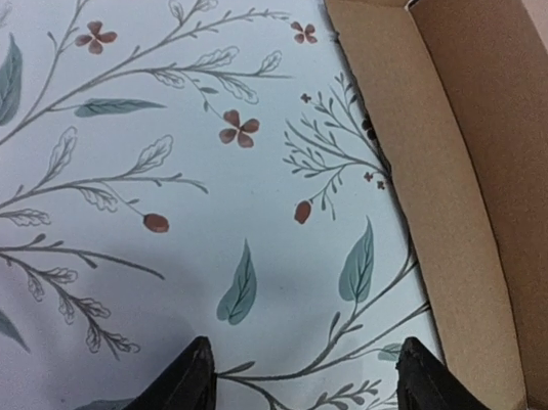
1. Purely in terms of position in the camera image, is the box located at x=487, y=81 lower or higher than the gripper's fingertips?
higher
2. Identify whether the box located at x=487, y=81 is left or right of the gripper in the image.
right
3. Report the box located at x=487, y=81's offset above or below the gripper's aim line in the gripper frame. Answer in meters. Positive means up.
0.067
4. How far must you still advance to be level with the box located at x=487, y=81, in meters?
0.088
